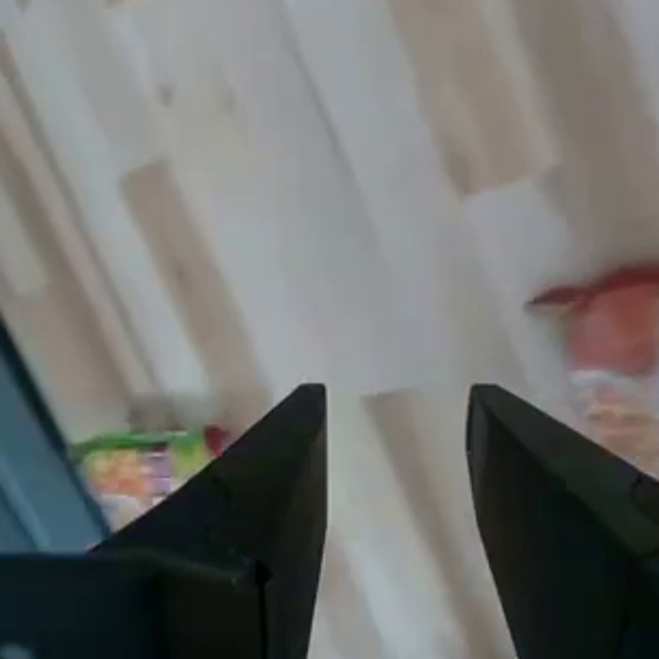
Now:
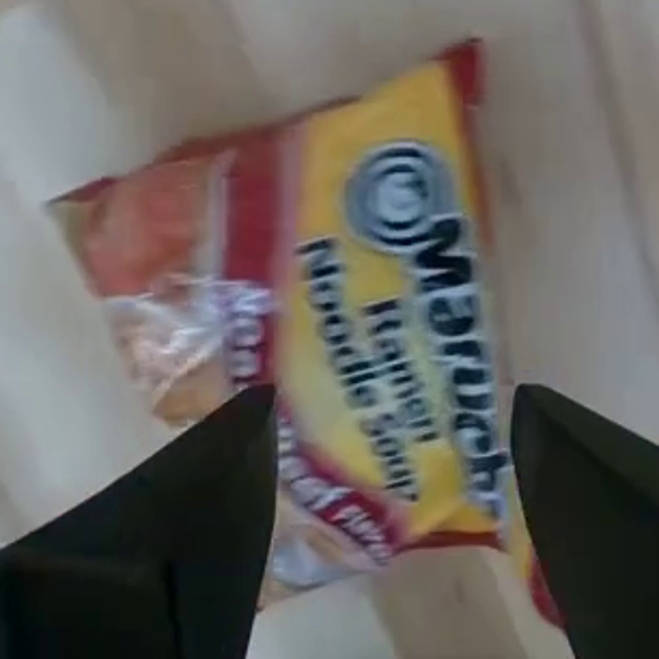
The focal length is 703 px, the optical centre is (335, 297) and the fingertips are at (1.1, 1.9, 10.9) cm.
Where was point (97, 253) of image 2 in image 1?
[579, 342]
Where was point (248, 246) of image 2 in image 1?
out of view
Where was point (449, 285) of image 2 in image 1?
out of view
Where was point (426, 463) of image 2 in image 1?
out of view
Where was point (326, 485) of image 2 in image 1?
out of view
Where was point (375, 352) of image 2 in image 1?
out of view
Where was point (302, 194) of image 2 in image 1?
out of view
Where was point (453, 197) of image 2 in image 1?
out of view
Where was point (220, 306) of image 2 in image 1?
out of view
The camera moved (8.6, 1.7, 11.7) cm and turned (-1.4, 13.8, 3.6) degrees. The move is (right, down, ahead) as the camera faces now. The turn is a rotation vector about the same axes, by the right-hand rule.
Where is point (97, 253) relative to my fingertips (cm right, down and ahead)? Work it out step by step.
Same point in image 1: (579, 342)
Lens distortion: small
With the camera's turn undone = (579, 342) rotated by (1.4, -13.8, -3.6) degrees = (402, 313)
Shift in x = 402 - 97 = 305 px
Pixels from centre = 402 - 335 = 67 px
Depth = (focal length · move right - pixels from centre · move ahead) / shift = (703 · 8.6 - 67 · 11.7) / 305 = (6045.8 - 783.9) / 305 = 5261.9 / 305 = 17.3 cm
Right of the camera = (x - centre x) · depth / focal length = (97 - 335) · 17.3 / 703 = -5.9 cm
Down from the camera = (y - centre y) · depth / focal length = (253 - 297) · 17.3 / 703 = -1.1 cm
Offset = (right, down, depth) - fingertips = (-5.9, -1.1, 17.3) - (1.1, 1.9, 10.9) = (-7.0, -3.0, 6.4) cm
Between the fingers? no
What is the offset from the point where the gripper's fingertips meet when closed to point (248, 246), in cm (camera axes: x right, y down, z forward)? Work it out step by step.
Same point in image 1: out of view, so can't triangulate
Depth ≈ 15.2 cm
Right of the camera = (x - centre x) · depth / focal length = (248 - 335) · 15.2 / 703 = -1.9 cm
Down from the camera = (y - centre y) · depth / focal length = (246 - 297) · 15.2 / 703 = -1.1 cm
Offset = (right, down, depth) - fingertips = (-1.9, -1.1, 15.2) - (1.1, 1.9, 10.9) = (-3.0, -3.0, 4.3) cm
Between the fingers? no
